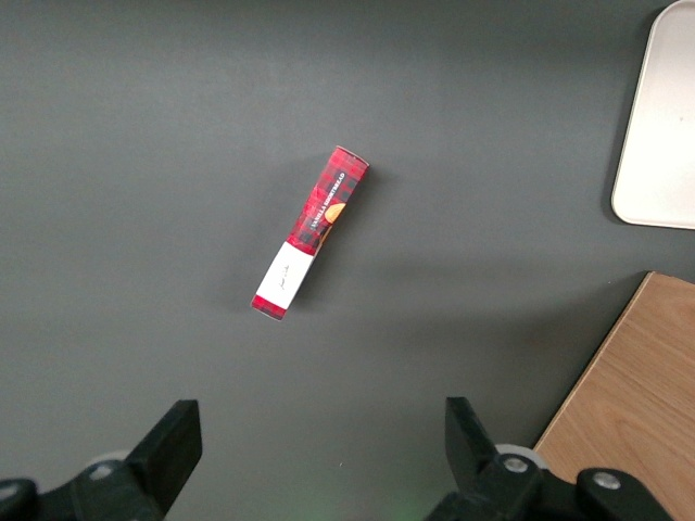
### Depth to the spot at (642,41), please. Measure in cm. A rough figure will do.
49 cm

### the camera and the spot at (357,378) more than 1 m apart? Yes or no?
no

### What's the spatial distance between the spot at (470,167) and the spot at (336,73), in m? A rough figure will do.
0.20 m

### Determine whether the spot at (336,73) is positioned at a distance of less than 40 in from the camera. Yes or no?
yes

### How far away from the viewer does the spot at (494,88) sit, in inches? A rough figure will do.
20 in

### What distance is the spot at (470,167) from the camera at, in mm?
524 mm

